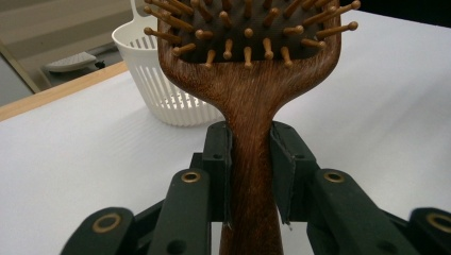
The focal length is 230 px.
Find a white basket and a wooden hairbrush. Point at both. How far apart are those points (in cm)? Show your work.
White basket: pixel (181, 109), depth ≈ 25.0 cm
Wooden hairbrush: pixel (249, 51), depth ≈ 8.3 cm
Gap across the image ≈ 5.7 cm
Depth gap = 25.0 - 8.3 = 16.7 cm
Distance = √(gap across the image² + depth gap²) = √(5.7² + 16.7²) = 17.6 cm
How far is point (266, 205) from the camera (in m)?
0.084
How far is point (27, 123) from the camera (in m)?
0.312
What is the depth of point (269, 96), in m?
0.087
